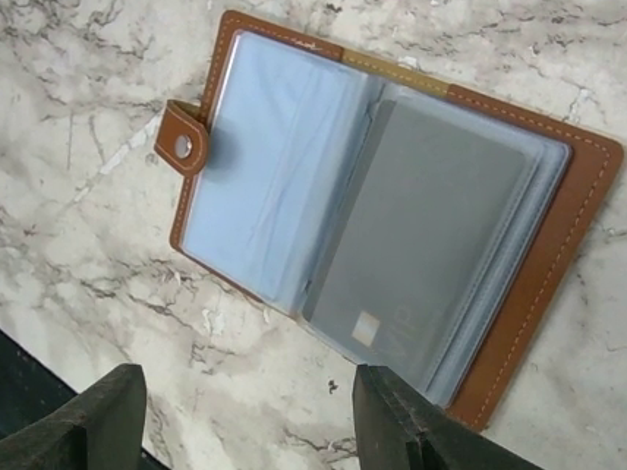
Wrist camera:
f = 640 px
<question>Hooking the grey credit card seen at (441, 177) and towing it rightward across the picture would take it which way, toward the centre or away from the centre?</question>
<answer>Away from the centre.</answer>
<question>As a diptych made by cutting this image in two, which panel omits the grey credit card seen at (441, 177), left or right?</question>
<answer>Left.</answer>
